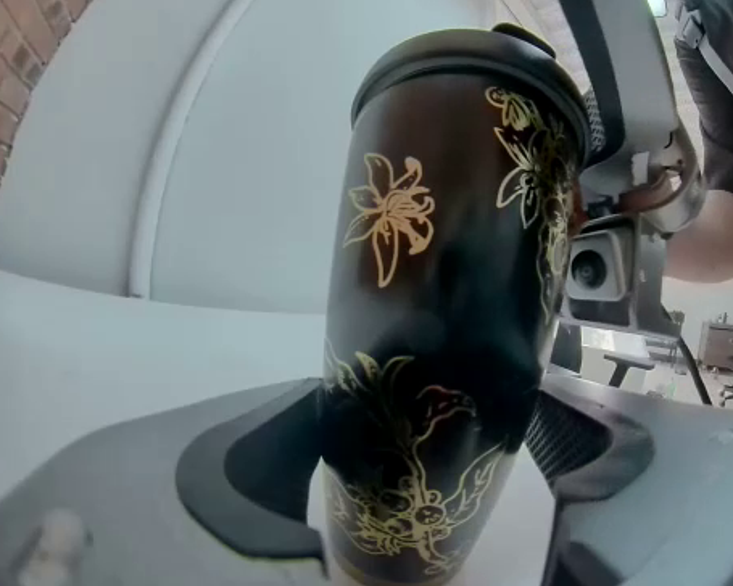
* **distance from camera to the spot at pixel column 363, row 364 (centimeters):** 8
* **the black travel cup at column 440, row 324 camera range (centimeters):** 7
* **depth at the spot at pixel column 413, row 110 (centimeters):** 6
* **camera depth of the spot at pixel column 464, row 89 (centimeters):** 6
